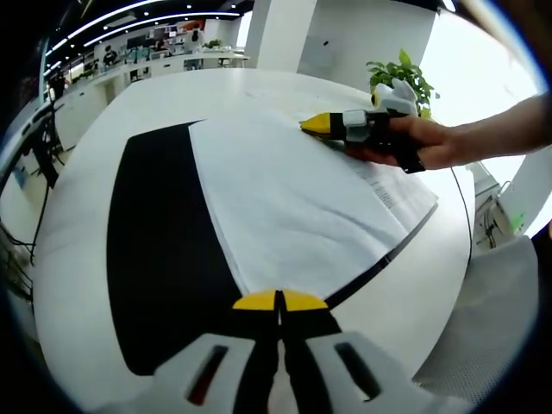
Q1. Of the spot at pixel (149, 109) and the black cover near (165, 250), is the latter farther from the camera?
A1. Nope.

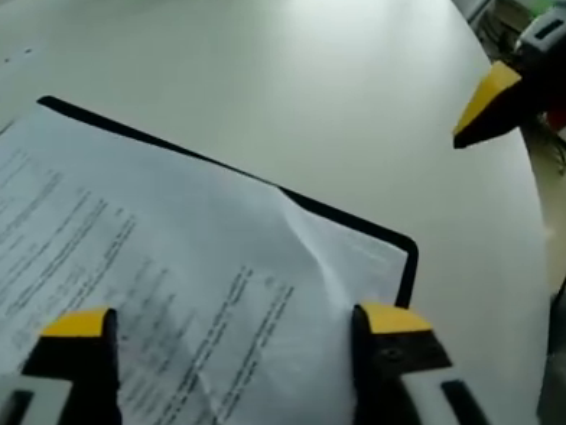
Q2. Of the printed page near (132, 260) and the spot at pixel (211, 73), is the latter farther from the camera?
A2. Yep.

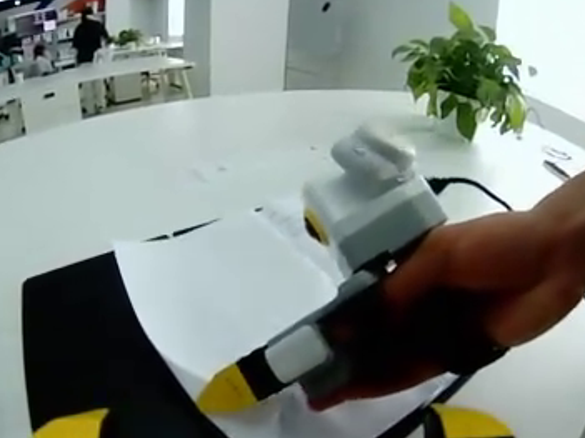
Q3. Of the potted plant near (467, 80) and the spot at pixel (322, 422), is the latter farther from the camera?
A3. Nope.

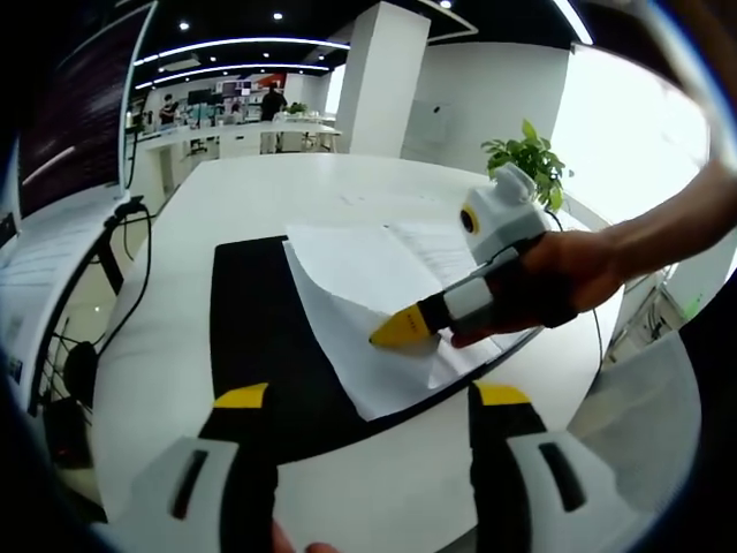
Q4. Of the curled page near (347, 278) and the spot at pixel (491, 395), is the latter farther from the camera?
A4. Nope.

